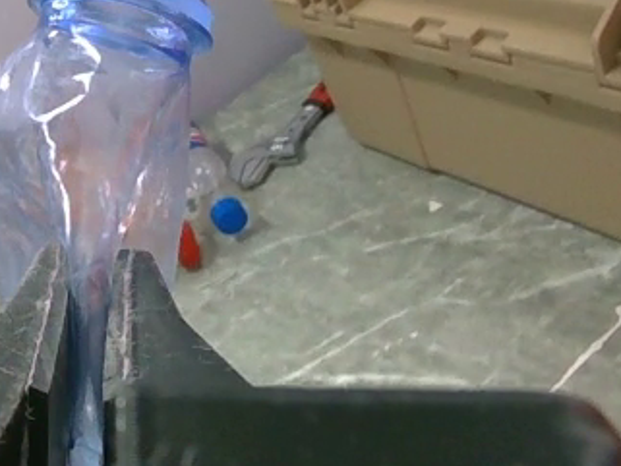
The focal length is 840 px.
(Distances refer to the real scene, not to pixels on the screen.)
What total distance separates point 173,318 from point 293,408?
0.247 feet

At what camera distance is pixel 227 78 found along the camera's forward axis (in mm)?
969

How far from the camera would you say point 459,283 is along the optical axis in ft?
2.155

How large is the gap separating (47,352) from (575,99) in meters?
0.503

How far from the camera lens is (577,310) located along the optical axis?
2.001 ft

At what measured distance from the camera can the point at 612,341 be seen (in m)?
0.585

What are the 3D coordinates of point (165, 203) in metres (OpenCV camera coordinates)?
(-0.025, -0.005, 0.144)

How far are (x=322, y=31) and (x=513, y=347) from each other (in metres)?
0.270

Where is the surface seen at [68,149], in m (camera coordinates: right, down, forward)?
(-0.039, -0.013, 0.132)

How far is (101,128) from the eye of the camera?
0.135 metres

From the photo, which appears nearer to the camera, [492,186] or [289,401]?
[289,401]

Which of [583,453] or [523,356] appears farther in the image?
[523,356]

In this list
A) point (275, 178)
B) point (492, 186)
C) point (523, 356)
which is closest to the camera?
point (523, 356)

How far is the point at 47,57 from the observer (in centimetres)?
13.5

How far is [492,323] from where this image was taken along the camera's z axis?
620mm

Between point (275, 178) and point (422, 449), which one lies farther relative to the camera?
point (275, 178)

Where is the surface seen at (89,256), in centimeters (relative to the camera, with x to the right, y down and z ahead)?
(-3.5, 0.4, 13.1)

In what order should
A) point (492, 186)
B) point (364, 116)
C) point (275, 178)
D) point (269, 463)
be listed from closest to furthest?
1. point (269, 463)
2. point (492, 186)
3. point (364, 116)
4. point (275, 178)

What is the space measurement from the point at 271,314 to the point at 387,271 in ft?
0.318

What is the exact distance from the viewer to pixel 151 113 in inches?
5.50

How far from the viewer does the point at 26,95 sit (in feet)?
0.433

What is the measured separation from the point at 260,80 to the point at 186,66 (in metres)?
0.866

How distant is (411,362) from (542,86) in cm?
20.8
